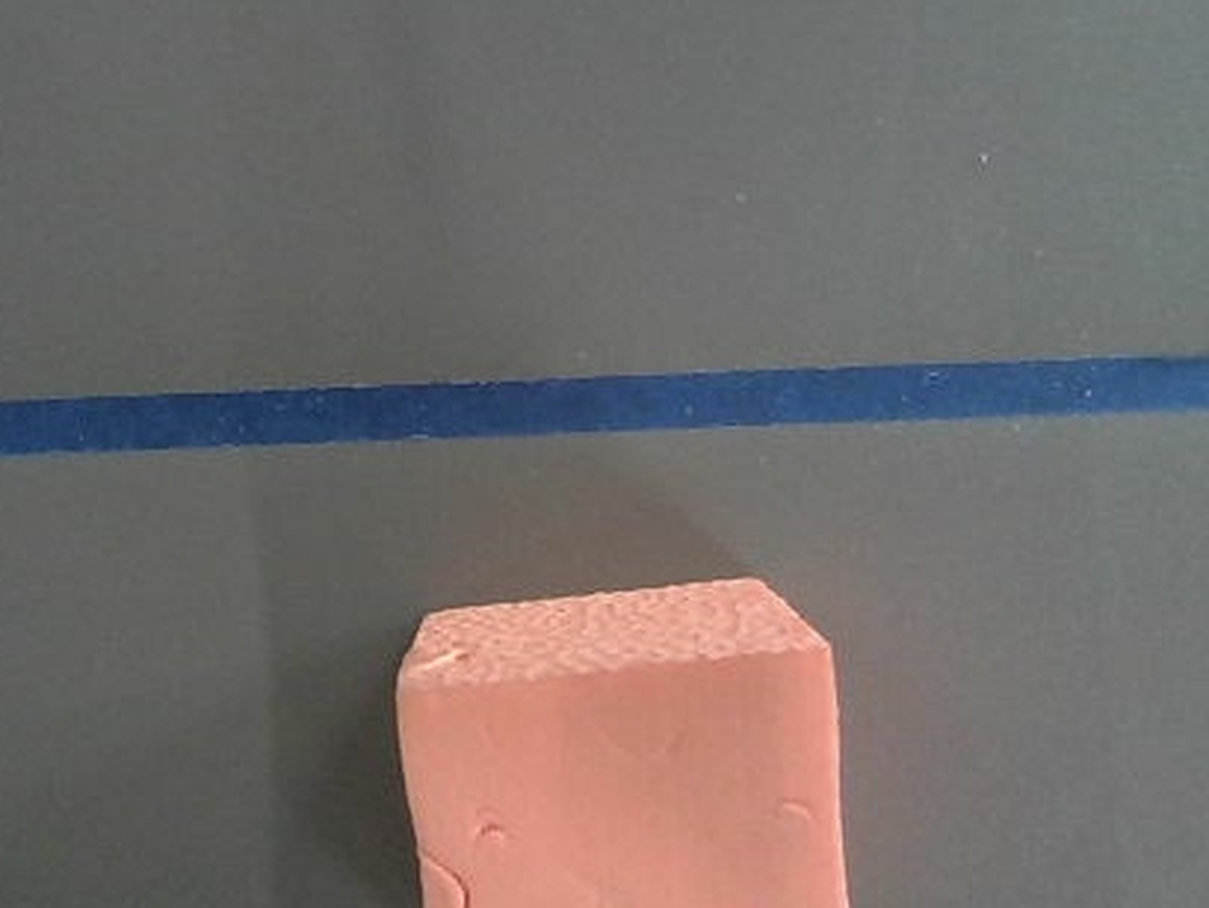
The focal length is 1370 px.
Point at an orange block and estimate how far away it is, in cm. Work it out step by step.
Pixel: (622, 758)
Endpoints: (421, 849), (837, 813)
Span in pixels = sqrt((837 - 421)^2 + (849 - 813)^2) = 418 px
True span: about 5.5 cm
Depth = focal length * true span / span in pixels = 1370 * 5.5 / 418 = 18.0 cm
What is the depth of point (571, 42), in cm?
24.4
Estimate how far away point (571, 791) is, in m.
0.18
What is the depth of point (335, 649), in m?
0.24
